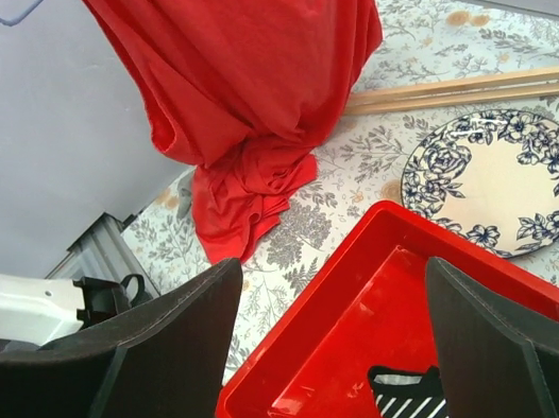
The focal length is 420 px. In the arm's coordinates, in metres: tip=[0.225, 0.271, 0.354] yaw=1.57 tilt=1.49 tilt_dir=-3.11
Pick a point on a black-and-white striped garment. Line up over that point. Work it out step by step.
Black-and-white striped garment: pixel (410, 399)
Spot straight below the gripper: (462, 415)
Gap right in the image: about -0.026 m
Gap up in the image: about -0.002 m
Image right, in the arm's axes = (cos(yaw), sin(yaw)) = (cos(1.57), sin(1.57)) = (0.001, 1.000)
Image up, in the arm's axes = (-sin(yaw), cos(yaw)) = (-1.000, 0.001)
Move = gap right * image right + gap up * image up = -0.026 * (0.001, 1.000) + (-0.002) * (-1.000, 0.001) = (0.002, -0.026) m
Target = tip + move = (0.225, 0.271) + (0.002, -0.026) = (0.227, 0.245) m
Distance to move = sqrt(0.002^2 + (-0.026)^2) = 0.026 m
Lined up before the move (within 0.02 m)? 0.026 >= 0.02, so no
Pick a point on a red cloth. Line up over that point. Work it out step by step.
Red cloth: pixel (244, 49)
Spot straight below the gripper: (462, 415)
Gap right in the image: about -0.143 m
Gap up in the image: about 0.337 m
Image right, in the arm's axes = (cos(yaw), sin(yaw)) = (cos(1.57), sin(1.57)) = (0.001, 1.000)
Image up, in the arm's axes = (-sin(yaw), cos(yaw)) = (-1.000, 0.001)
Move = gap right * image right + gap up * image up = -0.143 * (0.001, 1.000) + 0.337 * (-1.000, 0.001) = (-0.337, -0.143) m
Target = tip + move = (0.225, 0.271) + (-0.337, -0.143) = (-0.112, 0.128) m
Distance to move = sqrt((-0.337)^2 + (-0.143)^2) = 0.366 m
Lined up before the move (within 0.02 m)? 0.366 >= 0.02, so no
